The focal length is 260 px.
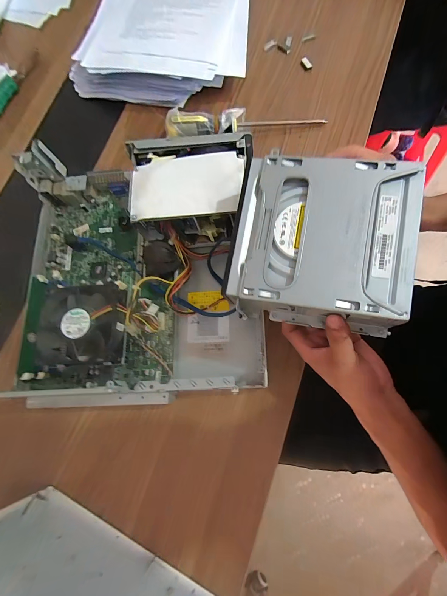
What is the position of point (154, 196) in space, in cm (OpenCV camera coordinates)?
(-7.9, -11.8, 33.8)

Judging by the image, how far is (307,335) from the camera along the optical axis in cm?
28.3

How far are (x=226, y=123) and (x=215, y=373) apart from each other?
15.11 inches

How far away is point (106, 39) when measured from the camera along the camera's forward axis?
0.49 metres

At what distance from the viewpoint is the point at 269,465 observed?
288mm

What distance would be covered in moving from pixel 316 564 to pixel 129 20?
1462 mm

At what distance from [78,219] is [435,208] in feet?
1.64

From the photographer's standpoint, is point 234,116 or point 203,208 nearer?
point 203,208

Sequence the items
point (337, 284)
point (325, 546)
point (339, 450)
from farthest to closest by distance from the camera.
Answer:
point (325, 546), point (339, 450), point (337, 284)

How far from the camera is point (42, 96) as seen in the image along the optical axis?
54.8cm

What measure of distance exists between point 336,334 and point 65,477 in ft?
1.26

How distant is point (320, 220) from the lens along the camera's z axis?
23.9cm

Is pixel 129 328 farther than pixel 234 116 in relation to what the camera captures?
No

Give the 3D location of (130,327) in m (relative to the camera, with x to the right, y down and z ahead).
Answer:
(-0.107, 0.041, 0.317)

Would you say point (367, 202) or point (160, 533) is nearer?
point (367, 202)

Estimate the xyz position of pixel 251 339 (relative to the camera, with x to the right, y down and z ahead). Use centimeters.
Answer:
(4.1, 6.1, 34.1)

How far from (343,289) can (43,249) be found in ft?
1.39

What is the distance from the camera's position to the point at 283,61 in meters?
0.49

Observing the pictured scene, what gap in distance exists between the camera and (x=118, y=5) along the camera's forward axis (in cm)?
51.6

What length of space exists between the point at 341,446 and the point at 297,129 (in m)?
0.55

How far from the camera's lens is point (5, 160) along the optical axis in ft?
1.73

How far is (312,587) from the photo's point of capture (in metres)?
0.71

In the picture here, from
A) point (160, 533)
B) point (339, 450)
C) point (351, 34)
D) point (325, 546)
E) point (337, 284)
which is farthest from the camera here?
point (325, 546)
